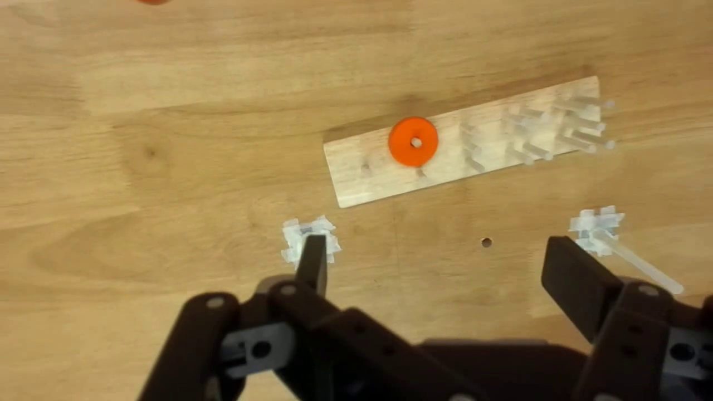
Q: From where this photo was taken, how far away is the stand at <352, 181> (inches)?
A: 12.7 inches
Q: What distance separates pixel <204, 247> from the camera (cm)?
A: 33.6 centimeters
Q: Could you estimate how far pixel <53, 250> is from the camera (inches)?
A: 12.9 inches
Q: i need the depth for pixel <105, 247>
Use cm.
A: 33.0 centimeters
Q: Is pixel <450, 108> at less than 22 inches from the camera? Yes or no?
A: yes
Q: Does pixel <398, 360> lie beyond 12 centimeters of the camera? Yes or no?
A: no
